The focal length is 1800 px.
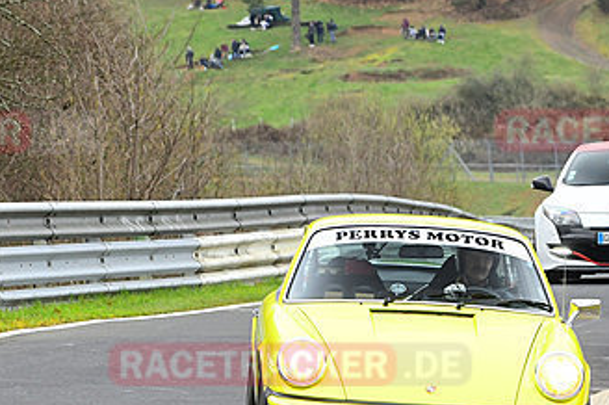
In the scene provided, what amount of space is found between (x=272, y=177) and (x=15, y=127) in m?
10.4

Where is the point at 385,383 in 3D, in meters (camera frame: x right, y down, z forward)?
(0.38, 0.84, 8.37)

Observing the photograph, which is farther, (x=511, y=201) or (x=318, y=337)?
(x=511, y=201)

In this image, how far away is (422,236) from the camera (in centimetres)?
996

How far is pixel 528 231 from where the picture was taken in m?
55.2

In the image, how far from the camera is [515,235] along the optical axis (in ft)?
33.6

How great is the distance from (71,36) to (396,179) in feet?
68.7

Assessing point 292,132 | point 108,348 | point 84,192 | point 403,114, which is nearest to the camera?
point 108,348

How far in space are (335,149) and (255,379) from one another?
43.7 metres

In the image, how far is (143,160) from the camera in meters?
26.4

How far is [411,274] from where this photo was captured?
35.5 feet

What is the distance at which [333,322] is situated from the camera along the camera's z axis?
8.89m

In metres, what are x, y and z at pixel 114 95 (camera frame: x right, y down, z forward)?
(-2.82, -1.58, 26.56)

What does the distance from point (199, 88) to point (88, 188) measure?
5.97 metres

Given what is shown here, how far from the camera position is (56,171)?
27.0 metres

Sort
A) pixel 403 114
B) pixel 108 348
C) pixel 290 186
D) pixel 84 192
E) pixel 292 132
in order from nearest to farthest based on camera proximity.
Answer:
1. pixel 108 348
2. pixel 84 192
3. pixel 290 186
4. pixel 403 114
5. pixel 292 132

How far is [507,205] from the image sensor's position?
77.9 m

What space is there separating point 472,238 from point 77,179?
16541 mm

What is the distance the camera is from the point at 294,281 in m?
9.55

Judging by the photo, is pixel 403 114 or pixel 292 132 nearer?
pixel 403 114

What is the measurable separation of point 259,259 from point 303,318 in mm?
14435

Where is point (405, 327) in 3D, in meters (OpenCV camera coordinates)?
(0.50, 0.61, 8.82)

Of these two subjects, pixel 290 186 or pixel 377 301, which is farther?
pixel 290 186
